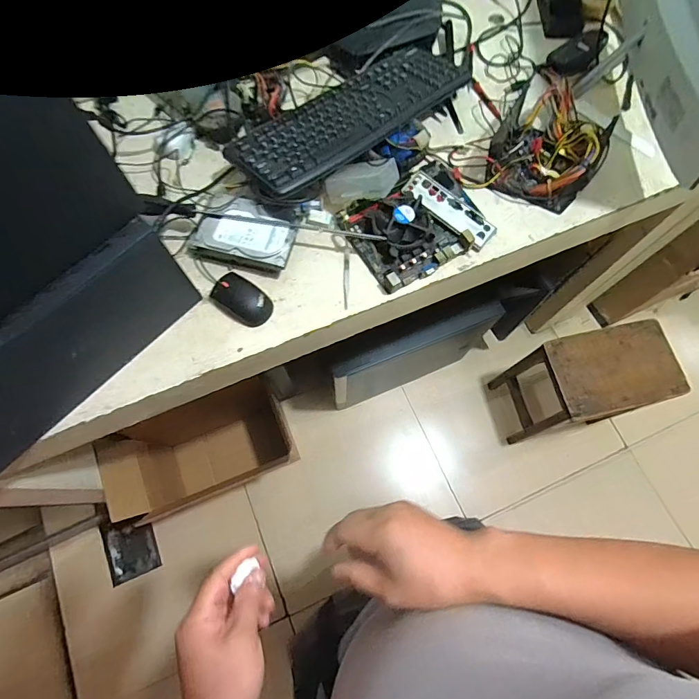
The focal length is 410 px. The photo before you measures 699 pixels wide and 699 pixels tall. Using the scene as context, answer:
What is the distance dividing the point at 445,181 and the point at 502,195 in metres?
0.10

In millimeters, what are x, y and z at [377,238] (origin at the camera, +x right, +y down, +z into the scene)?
(42, -168, 623)

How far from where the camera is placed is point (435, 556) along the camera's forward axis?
0.32 meters

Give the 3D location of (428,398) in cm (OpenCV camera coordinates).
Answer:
(26.8, 16.9, 140.6)

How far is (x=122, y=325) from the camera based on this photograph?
24.70 inches

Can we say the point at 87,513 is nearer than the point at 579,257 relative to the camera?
No

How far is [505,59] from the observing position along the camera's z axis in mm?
762

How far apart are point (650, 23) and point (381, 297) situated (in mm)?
556

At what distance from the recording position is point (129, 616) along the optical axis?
1.18m

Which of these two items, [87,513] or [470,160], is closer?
[470,160]

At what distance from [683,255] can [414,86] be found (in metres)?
0.90

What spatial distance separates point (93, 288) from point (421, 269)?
0.47 metres

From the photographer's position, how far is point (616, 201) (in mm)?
702

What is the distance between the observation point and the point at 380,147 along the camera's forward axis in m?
0.64

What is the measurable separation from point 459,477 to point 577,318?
749 millimetres

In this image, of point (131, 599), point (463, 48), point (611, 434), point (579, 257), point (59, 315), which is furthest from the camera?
point (611, 434)

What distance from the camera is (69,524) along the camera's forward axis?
1.24m

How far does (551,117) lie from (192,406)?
112.6cm

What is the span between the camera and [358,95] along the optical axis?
2.186 feet

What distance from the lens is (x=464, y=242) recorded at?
644 millimetres

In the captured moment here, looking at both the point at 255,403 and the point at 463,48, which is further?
the point at 255,403

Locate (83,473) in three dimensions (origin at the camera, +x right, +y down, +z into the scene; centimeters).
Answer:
(-58.4, 27.3, 90.6)

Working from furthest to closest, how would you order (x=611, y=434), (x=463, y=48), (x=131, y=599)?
(x=611, y=434)
(x=131, y=599)
(x=463, y=48)
